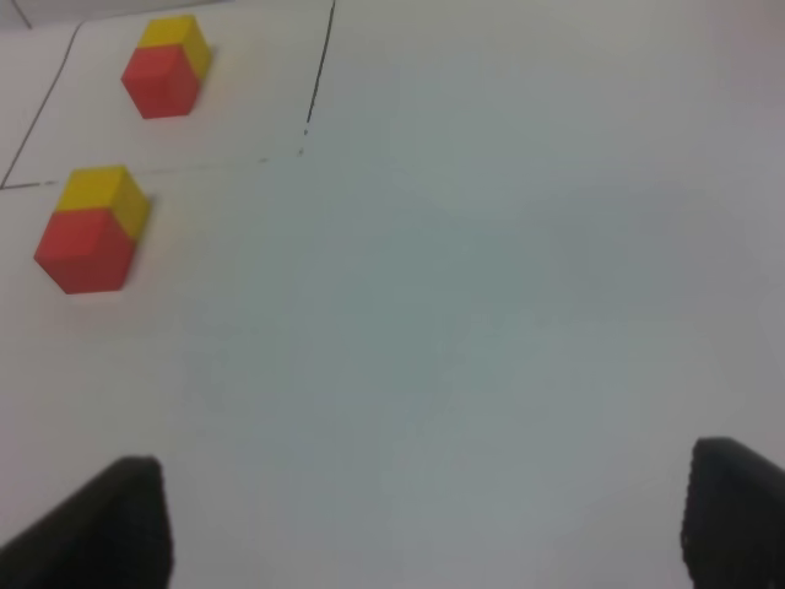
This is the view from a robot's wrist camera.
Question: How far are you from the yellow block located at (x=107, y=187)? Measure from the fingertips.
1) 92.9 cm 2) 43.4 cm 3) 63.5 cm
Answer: 2) 43.4 cm

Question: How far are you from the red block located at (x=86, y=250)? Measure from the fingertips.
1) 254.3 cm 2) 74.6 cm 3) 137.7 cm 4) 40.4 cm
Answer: 4) 40.4 cm

